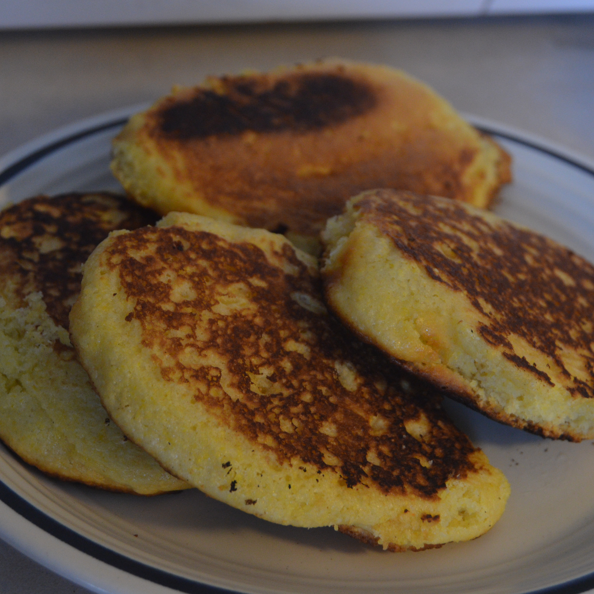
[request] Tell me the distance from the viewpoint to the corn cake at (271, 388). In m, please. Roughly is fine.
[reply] Close to 0.21 m.
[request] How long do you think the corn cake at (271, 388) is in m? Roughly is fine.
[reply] It's 0.11 m long.
